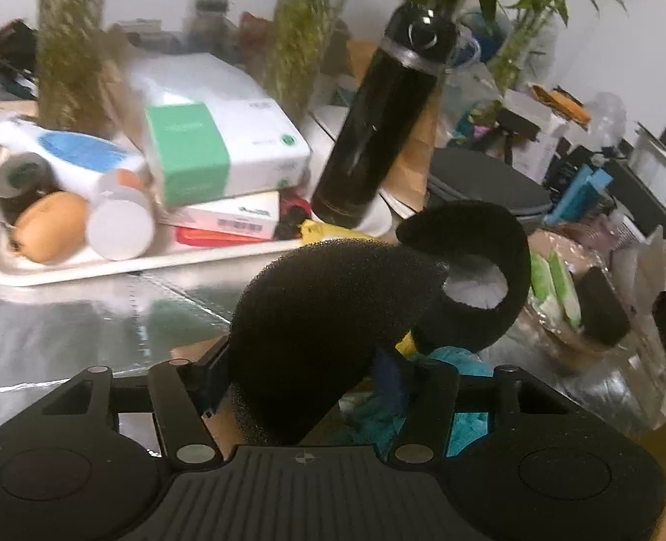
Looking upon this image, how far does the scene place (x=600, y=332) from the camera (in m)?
0.411

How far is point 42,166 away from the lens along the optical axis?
0.764 feet

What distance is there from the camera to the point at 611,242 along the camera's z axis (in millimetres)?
532

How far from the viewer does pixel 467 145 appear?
60.0 cm

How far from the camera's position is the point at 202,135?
272 millimetres

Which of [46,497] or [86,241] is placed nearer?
[46,497]

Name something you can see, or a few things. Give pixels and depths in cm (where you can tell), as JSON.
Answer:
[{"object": "white tray", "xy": [9, 271], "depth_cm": 20.3}, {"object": "black foam sponge", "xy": [326, 316]}, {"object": "silver tabletop", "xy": [58, 336], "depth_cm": 20.7}]

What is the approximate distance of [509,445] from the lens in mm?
61

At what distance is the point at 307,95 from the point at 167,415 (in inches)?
16.20

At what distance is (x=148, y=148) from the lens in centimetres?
26.5

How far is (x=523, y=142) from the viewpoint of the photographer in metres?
0.572

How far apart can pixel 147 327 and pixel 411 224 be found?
0.233 metres

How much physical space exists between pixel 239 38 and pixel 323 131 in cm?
31.9

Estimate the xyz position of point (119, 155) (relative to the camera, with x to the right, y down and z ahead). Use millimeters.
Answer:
(-190, -103, 280)

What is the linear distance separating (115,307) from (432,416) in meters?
0.248

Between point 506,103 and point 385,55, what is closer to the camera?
point 385,55

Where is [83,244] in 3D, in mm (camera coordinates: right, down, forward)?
(-193, -19, 240)
